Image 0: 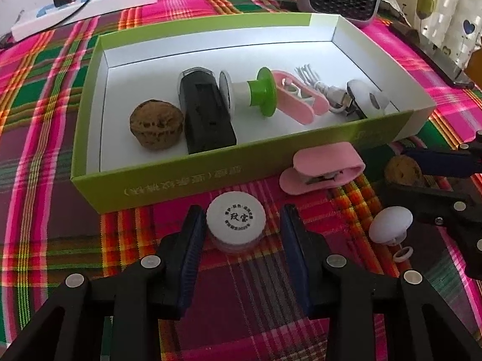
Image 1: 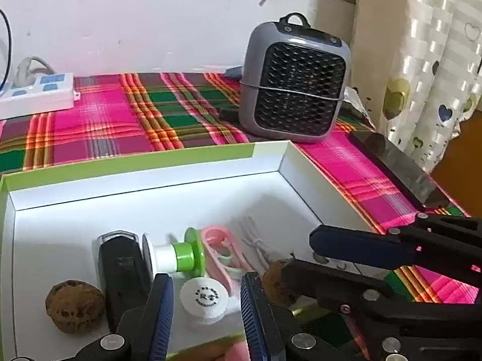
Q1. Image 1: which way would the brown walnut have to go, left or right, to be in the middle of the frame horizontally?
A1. right

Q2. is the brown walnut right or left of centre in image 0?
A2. right

